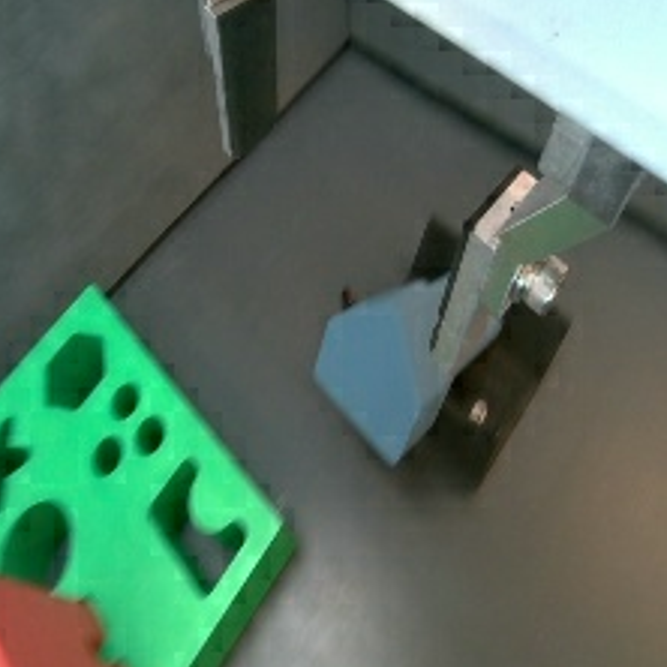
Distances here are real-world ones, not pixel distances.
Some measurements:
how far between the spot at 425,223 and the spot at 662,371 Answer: ~19.7 cm
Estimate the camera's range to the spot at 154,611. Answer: 28.0 cm, roughly.
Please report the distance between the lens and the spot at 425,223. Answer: It's 42.7 cm away.
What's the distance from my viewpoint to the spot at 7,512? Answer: It's roughly 31.5 cm from the lens.
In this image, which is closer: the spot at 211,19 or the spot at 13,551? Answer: The spot at 211,19 is closer to the camera.
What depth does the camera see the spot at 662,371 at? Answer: It's roughly 35.0 cm from the lens.
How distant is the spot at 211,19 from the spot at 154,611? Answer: Approximately 25.2 cm.
